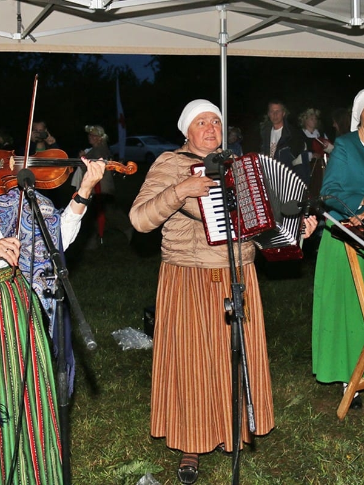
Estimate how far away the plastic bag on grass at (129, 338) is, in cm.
671.1
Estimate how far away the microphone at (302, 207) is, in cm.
335.7
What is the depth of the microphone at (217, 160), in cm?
318.6
